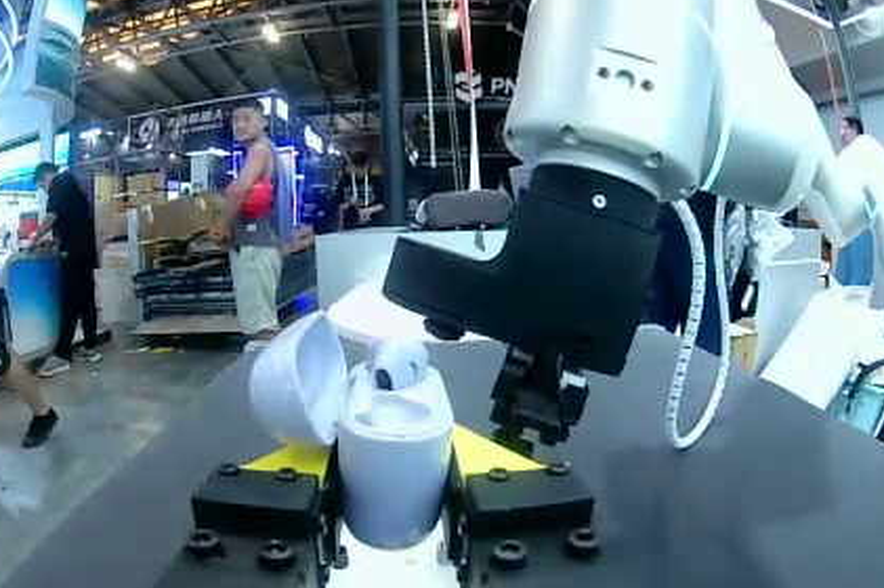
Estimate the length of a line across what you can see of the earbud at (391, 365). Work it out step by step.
Physical span ≈ 1.3 cm
Endpoints: (370, 365), (427, 365)
Span in the image = 427 − 370 = 57 px
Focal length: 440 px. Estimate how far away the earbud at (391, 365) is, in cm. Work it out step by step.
Distance = focal length × physical span ÷ span in the image = 440 × 1.3 ÷ 57 = 10.0 cm
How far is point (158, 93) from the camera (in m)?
5.408
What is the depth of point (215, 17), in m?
4.707
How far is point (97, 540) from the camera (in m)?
0.196
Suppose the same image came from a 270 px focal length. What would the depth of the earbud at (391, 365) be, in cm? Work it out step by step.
Distance = focal length × physical span ÷ span in the image = 270 × 1.3 ÷ 57 = 6.2 cm
